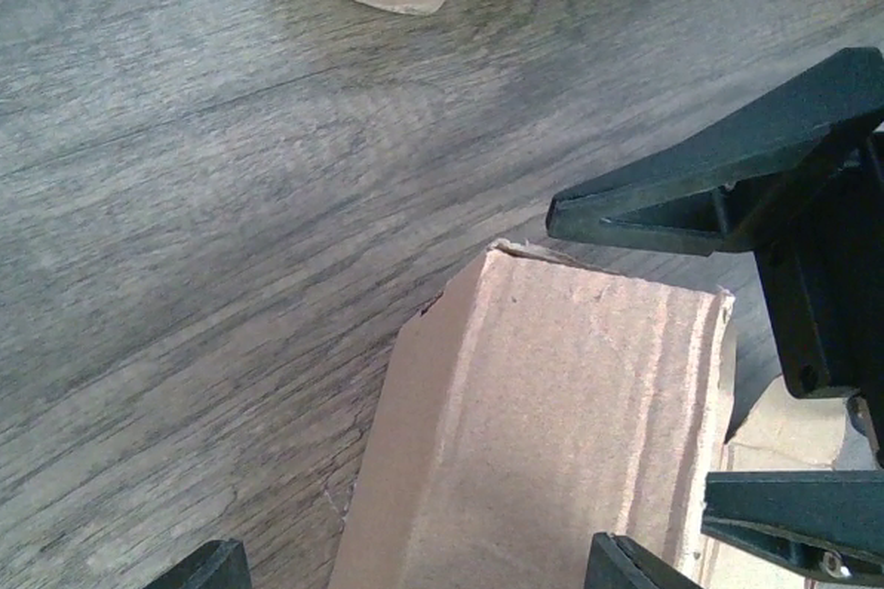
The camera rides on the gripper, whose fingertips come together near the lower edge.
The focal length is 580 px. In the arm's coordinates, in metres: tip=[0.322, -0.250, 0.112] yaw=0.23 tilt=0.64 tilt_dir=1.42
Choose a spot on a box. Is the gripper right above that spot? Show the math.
Box: at (555, 401)
Going straight down, the gripper lands at: (402, 560)
Offset right in the image ≈ 0.026 m
Offset up in the image ≈ 0.029 m
Image right, in the arm's axes = (cos(yaw), sin(yaw)) = (cos(0.23), sin(0.23)) = (0.974, 0.228)
Image up, in the arm's axes = (-sin(yaw), cos(yaw)) = (-0.228, 0.974)
Move = offset right × image right + offset up × image up = 0.026 × (0.974, 0.228) + 0.029 × (-0.228, 0.974) = (0.019, 0.034) m
Goal = tip + move = (0.322, -0.250) + (0.019, 0.034) = (0.341, -0.216) m
Length of the move = √(0.019² + 0.034²) = 0.039 m
Lined up (within 0.02 m)? 0.039 ≥ 0.02, so no
